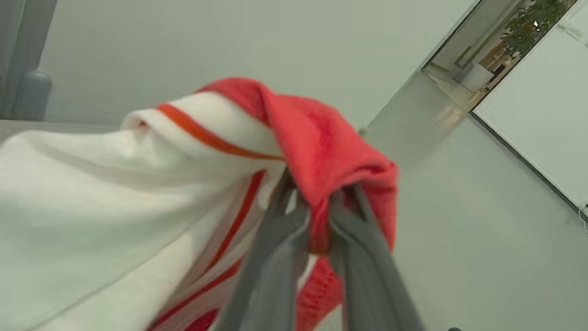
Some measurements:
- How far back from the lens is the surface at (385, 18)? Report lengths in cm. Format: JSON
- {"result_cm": 93.1}
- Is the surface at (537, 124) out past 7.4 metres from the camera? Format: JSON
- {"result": false}
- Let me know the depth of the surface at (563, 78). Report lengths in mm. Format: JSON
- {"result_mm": 3144}
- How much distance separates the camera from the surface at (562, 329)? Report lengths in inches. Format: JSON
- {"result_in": 69.1}
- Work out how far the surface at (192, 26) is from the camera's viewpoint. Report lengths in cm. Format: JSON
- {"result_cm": 68.1}
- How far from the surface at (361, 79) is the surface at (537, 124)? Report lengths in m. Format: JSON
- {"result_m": 3.026}
